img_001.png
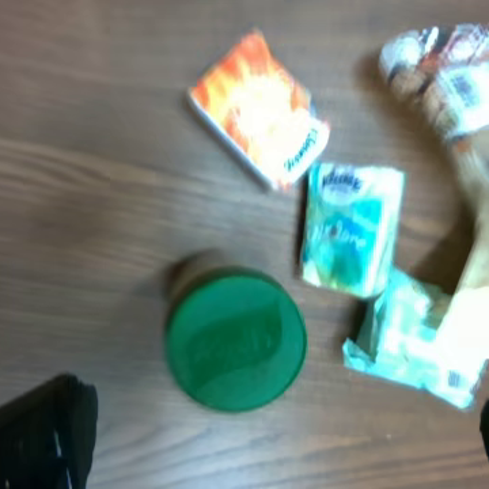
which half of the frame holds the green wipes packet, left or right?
right

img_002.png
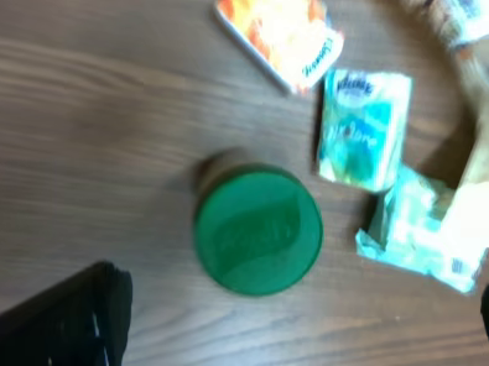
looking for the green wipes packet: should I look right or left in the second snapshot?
right

